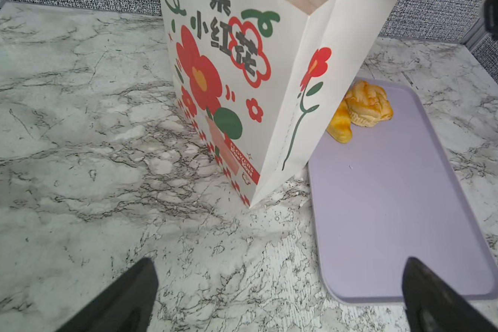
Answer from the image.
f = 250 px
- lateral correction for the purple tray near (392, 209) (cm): right 18.0
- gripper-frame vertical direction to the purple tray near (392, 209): down
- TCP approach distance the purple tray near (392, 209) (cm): 22.9
